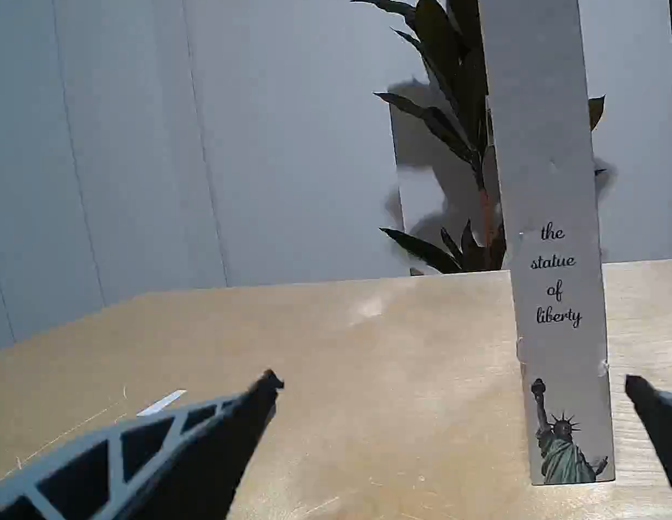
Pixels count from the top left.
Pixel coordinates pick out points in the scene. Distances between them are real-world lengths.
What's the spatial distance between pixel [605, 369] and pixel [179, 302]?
25.9 in

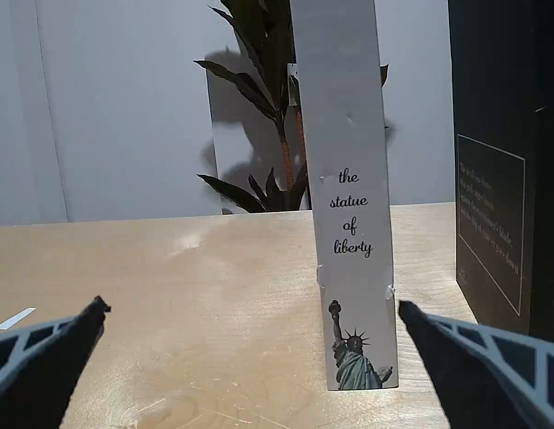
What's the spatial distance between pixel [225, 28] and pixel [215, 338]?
54.3 in

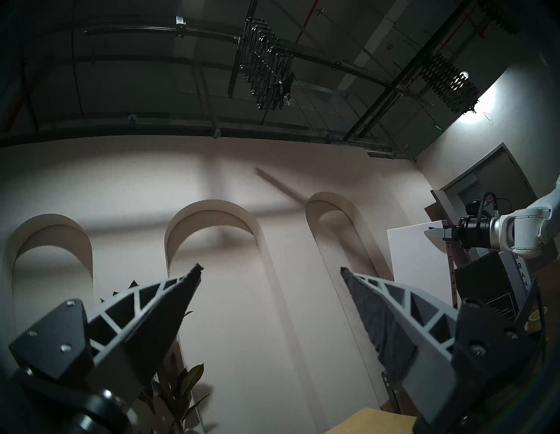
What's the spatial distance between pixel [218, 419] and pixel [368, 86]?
235.9 in

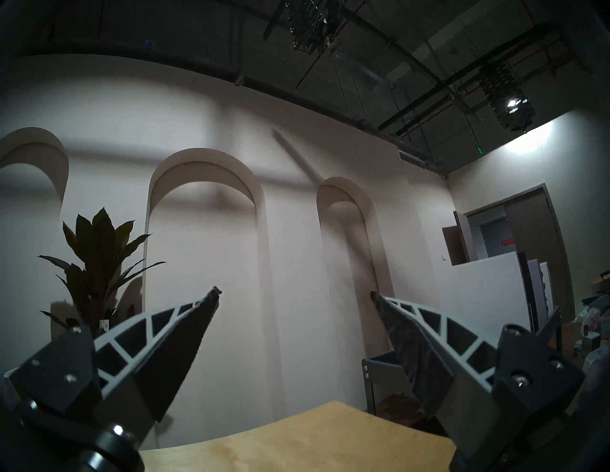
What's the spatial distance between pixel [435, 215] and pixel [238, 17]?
158.5 in

